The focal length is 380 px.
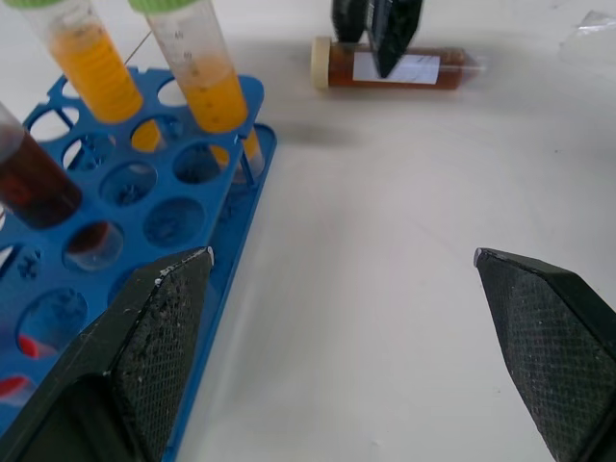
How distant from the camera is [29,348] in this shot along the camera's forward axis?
0.149 meters

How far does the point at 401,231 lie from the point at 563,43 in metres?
0.220

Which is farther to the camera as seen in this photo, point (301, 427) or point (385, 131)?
point (385, 131)

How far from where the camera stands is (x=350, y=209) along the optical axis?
22.1 centimetres

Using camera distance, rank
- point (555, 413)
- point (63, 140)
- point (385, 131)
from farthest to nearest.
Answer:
point (385, 131), point (63, 140), point (555, 413)

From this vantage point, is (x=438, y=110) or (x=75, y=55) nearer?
(x=75, y=55)

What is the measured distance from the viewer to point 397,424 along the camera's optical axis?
0.160 meters

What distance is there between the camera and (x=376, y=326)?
0.183 metres

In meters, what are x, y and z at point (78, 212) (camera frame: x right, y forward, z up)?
(-0.105, 0.173, 0.009)

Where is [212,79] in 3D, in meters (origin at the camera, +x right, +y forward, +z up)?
(-0.045, 0.177, 0.072)

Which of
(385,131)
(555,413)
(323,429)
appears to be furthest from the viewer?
(385,131)

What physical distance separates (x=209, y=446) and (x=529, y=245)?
18.4 cm

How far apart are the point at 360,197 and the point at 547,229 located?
10.2cm

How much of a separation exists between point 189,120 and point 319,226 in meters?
0.091

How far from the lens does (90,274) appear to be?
15.6cm

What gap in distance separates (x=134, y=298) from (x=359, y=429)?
13.0 centimetres

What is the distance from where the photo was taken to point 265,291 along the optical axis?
19.9cm

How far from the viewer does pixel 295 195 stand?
0.756 ft

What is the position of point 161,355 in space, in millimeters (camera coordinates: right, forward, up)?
(-26, 68, -22)

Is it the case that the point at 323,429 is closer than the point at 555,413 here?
No

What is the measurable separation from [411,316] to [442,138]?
126 mm

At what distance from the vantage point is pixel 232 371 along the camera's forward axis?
0.178 metres

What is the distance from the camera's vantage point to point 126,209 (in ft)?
0.566
